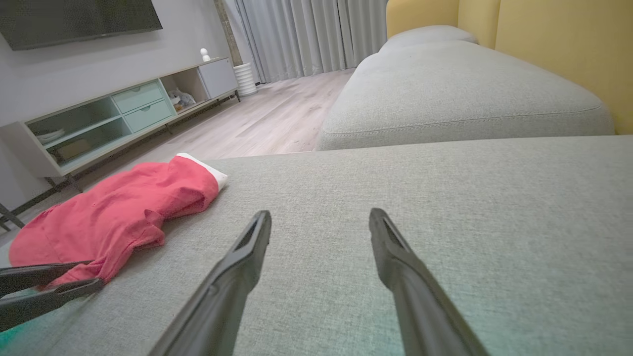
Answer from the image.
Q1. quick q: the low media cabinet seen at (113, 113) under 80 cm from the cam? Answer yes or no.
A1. No.

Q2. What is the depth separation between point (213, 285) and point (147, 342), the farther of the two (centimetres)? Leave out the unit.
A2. 8

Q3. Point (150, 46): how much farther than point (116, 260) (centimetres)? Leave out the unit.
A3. 197

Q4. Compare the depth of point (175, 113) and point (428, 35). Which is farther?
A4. point (175, 113)

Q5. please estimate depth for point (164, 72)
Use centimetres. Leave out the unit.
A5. 232

